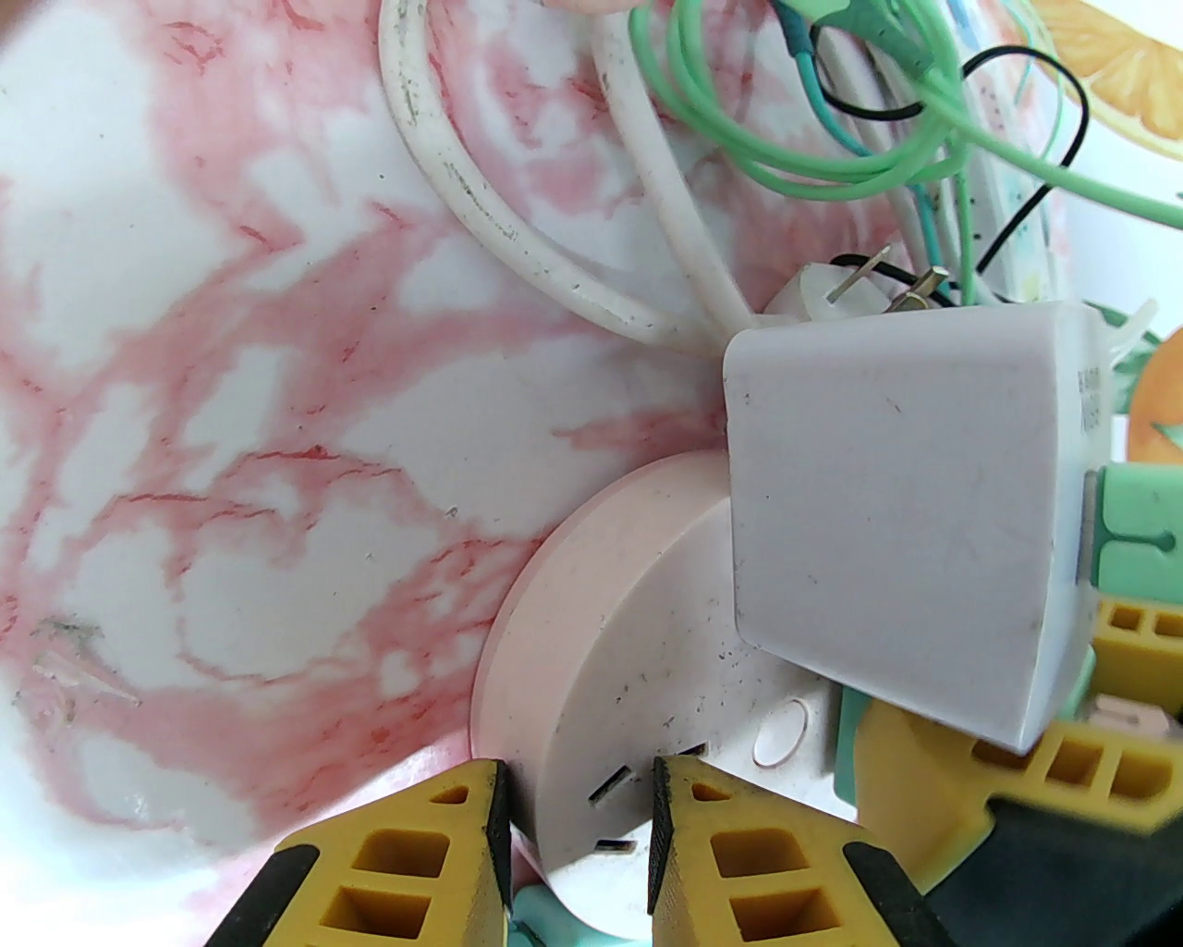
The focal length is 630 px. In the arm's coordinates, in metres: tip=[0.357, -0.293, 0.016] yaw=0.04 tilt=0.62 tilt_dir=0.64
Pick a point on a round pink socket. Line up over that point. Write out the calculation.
Round pink socket: at (629, 629)
Where the gripper would land: (539, 764)
Gap right in the image ≈ 0.010 m
Gap up in the image ≈ 0.025 m
Image right, in the arm's axes = (cos(yaw), sin(yaw)) = (cos(0.04), sin(0.04)) = (0.999, 0.040)
Image up, in the arm's axes = (-sin(yaw), cos(yaw)) = (-0.040, 0.999)
Move = gap right × image right + gap up × image up = 0.010 × (0.999, 0.040) + 0.025 × (-0.040, 0.999) = (0.009, 0.025) m
Goal = tip + move = (0.357, -0.293) + (0.009, 0.025) = (0.366, -0.268) m
Length of the move = √(0.009² + 0.025²) = 0.027 m
Lined up to begin with (within 0.02 m)? 0.027 ≥ 0.02, so no
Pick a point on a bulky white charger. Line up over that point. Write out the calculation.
Bulky white charger: at (886, 518)
Where the gripper would land: (539, 764)
Gap right in the image ≈ 0.020 m
Gap up in the image ≈ 0.045 m
Image right, in the arm's axes = (cos(yaw), sin(yaw)) = (cos(0.04), sin(0.04)) = (0.999, 0.040)
Image up, in the arm's axes = (-sin(yaw), cos(yaw)) = (-0.040, 0.999)
Move = gap right × image right + gap up × image up = 0.020 × (0.999, 0.040) + 0.045 × (-0.040, 0.999) = (0.018, 0.046) m
Goal = tip + move = (0.357, -0.293) + (0.018, 0.046) = (0.375, -0.247) m
Length of the move = √(0.018² + 0.046²) = 0.049 m
Lined up to begin with (within 0.02 m)? 0.049 ≥ 0.02, so no
